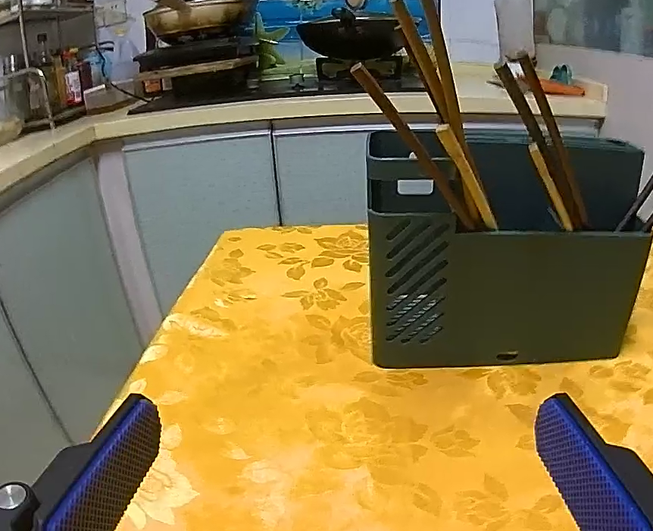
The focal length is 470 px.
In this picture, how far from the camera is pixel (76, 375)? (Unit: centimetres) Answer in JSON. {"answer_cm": 91.7}
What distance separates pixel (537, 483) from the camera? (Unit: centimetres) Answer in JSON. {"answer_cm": 23.9}
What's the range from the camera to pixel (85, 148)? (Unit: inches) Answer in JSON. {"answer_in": 38.5}
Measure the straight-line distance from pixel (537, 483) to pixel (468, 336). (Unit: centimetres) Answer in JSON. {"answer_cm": 12.2}
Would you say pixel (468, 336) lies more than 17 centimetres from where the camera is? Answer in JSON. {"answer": true}
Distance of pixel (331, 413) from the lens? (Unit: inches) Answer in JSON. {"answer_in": 12.3}
